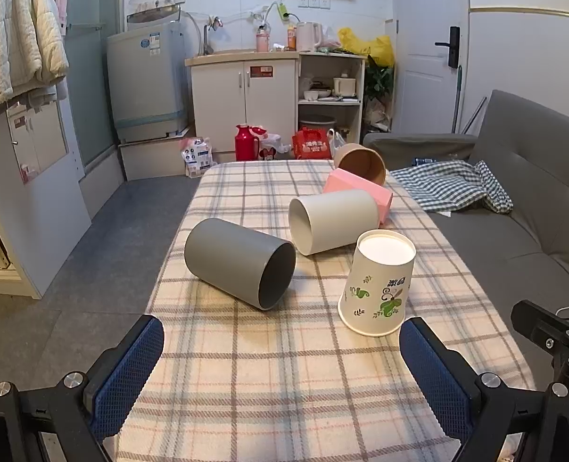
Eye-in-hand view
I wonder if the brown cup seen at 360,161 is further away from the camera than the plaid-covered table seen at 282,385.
Yep
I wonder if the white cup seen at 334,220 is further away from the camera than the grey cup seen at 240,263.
Yep
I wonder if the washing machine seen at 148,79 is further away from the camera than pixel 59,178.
Yep
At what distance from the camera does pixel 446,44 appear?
Roughly 120.1cm
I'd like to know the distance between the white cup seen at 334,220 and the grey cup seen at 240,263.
Roughly 12.5cm
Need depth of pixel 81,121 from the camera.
Roughly 132.2cm
